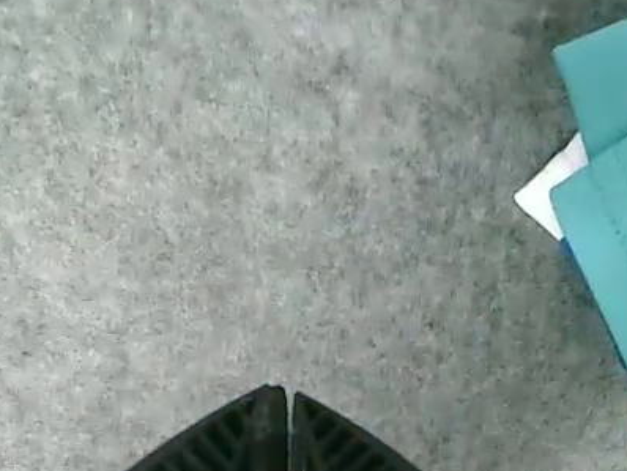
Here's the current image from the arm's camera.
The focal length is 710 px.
1. How much distance separates the camera from the spot at pixel (378, 24)? I need it in centimetres. A rough figure will do.
19
2. Farther one, the spot at pixel (175, 402) or the spot at pixel (126, 8)?
spot at pixel (175, 402)
3. Depth check: which is nearer the camera, the spot at pixel (10, 79) or the spot at pixel (418, 462)?
spot at pixel (10, 79)
4. Say the depth of the spot at pixel (77, 216). I need it in centimetres. A rough figure will do.
22
5. Range to the spot at pixel (18, 164)? I need it in centimetres. A rough figure will do.
21
6. Judging from the image, how far is the spot at pixel (418, 462) from the spot at pixel (77, 216)? I need it in centimetres. A rough figure will do.
14
